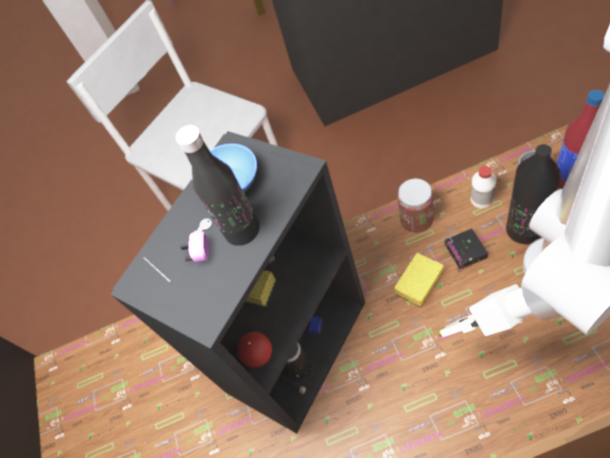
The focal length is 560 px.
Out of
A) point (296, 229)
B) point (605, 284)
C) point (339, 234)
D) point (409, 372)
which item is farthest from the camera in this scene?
point (409, 372)

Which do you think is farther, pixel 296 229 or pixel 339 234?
pixel 296 229

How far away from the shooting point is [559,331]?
127.1 cm

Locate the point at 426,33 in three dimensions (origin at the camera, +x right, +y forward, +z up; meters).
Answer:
(0.507, 2.366, 0.817)

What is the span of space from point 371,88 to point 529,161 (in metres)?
1.400

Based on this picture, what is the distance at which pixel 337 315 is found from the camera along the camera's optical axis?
1378 mm

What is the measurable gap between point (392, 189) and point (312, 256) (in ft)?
4.071

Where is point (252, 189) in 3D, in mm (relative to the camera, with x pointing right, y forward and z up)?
(-88, 919, 66)

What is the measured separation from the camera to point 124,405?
1381 millimetres

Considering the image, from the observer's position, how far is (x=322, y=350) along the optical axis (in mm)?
1338

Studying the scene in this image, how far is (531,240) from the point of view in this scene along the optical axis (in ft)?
4.522

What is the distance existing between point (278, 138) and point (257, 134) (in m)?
0.116

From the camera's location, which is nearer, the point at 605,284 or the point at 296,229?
the point at 605,284

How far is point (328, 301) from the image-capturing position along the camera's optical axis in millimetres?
1401

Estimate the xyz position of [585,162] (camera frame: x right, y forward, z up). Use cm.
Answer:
(49.8, 102.3, 11.8)

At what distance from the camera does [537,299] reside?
2.913 feet

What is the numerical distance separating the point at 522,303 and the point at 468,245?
47.2 centimetres

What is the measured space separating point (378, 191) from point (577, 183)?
128.9 cm

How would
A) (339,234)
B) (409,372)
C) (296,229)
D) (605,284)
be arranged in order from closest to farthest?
1. (605,284)
2. (339,234)
3. (296,229)
4. (409,372)

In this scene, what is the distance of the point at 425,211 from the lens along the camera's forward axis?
1388mm

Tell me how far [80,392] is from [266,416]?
0.515 meters

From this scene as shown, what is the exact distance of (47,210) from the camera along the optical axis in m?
2.678
